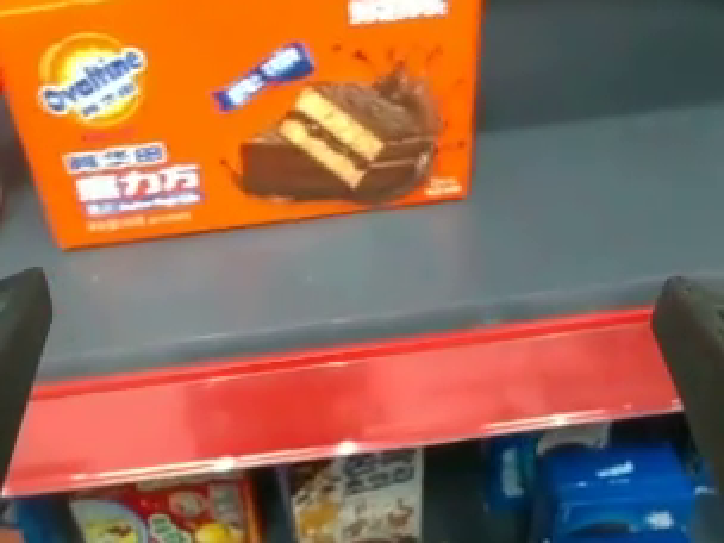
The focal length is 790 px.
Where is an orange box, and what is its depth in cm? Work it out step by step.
Pixel: (239, 84)
Edge pixels: (16, 115), (474, 60)
Apparent size = √((474 - 16)² + (115 - 60)²) = 461 px
Physical size ≈ 17.0 cm
Distance = focal length · physical size / apparent size = 790 · 17.0 / 461 = 29.1 cm
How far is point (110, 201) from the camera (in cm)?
31.1
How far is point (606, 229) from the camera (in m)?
0.310
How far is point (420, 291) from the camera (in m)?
0.290
